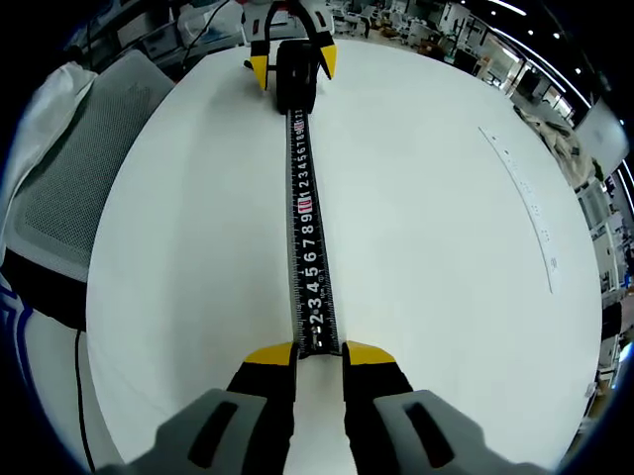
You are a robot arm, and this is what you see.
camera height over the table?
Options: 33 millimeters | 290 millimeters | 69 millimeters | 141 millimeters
141 millimeters
